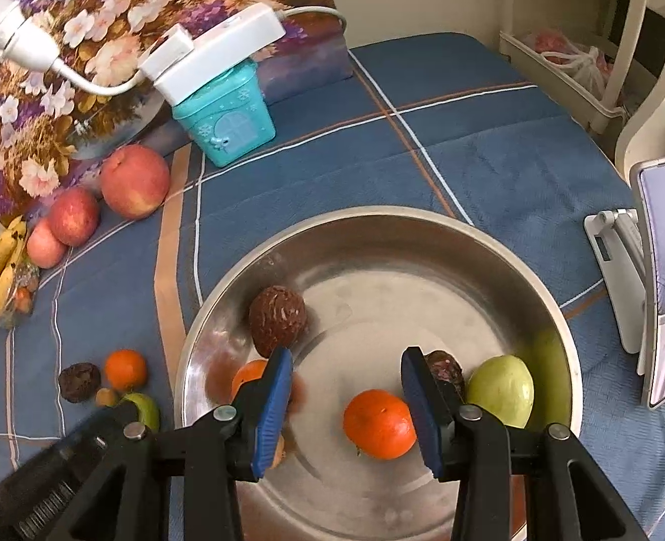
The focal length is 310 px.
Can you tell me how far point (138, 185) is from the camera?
0.796 ft

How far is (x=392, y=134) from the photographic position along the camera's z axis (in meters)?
0.247

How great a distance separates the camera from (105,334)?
0.748ft

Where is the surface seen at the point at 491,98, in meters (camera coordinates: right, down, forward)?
(0.160, -0.176, 0.247)

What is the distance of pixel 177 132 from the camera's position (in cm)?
30.4

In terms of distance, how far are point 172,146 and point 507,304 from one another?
37.6 cm

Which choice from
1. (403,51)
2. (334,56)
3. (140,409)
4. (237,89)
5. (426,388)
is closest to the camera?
(426,388)

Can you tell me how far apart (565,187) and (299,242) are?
0.705 feet

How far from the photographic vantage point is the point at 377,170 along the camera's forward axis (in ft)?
0.760

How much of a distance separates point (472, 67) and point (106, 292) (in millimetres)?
468

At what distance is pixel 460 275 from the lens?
17.5 centimetres

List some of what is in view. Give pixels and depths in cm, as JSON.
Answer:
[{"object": "metal bowl", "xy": [446, 233], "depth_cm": 16.9}, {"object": "orange", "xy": [380, 424], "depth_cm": 12.9}]

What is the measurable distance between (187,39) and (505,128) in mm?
282

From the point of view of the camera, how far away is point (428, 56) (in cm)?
29.8

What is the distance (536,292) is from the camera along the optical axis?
0.458 ft

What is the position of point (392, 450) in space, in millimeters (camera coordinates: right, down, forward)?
(28, 86, 127)

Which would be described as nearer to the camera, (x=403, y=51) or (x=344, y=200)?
(x=344, y=200)

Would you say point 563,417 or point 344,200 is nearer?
point 563,417
